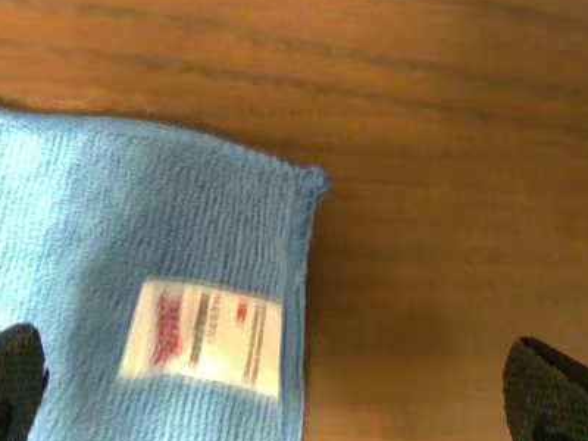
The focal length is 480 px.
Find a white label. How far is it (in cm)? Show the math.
Pixel: (206, 331)
Endpoints: (132, 327), (279, 346)
Apparent size = √((279 - 132)² + (346 - 327)²) = 148 px
True size ≈ 3.5 cm
Depth = focal length · true size / apparent size = 480 · 3.5 / 148 = 11.4 cm
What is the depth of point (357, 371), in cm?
11.3
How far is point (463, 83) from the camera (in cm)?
11.9
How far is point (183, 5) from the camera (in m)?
0.119
